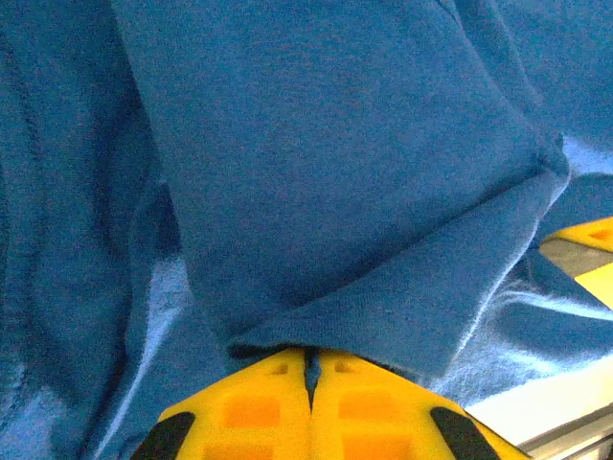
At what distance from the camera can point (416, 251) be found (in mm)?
118

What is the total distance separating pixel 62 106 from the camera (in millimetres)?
102

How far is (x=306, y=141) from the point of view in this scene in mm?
115

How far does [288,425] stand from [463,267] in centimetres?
7.7

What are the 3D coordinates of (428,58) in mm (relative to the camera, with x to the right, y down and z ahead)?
(42, -59, 130)

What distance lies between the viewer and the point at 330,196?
0.12m

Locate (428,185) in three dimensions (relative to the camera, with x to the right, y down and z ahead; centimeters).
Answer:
(4.2, -1.5, 13.1)

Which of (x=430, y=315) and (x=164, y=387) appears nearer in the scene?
(x=430, y=315)

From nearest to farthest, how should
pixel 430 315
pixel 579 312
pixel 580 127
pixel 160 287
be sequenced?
pixel 430 315 < pixel 160 287 < pixel 580 127 < pixel 579 312

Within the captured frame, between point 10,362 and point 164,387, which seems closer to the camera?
point 10,362

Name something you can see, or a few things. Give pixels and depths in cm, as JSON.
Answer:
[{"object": "t-shirt", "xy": [335, 192], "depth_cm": 11.9}]

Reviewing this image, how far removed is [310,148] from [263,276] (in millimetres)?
41

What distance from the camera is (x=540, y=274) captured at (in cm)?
20.6

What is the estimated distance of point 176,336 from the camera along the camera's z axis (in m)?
0.13

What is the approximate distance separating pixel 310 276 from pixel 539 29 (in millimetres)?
171

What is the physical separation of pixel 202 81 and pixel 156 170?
0.03 meters

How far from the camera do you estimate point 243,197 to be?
10.7cm

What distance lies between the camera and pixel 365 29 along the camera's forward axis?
11.9 cm
